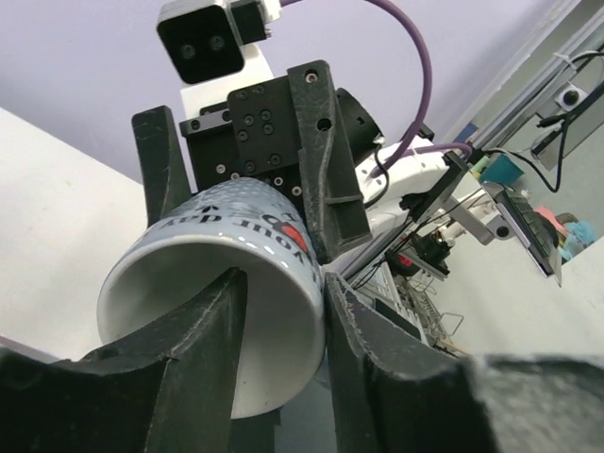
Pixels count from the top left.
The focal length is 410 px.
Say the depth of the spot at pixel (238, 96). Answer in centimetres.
23.3
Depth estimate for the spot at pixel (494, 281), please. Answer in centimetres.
275.3
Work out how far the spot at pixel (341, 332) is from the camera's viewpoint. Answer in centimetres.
9.5
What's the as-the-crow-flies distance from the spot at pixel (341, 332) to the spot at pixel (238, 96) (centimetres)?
17.6
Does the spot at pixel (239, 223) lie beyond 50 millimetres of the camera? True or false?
true
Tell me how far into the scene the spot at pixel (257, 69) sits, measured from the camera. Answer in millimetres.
252
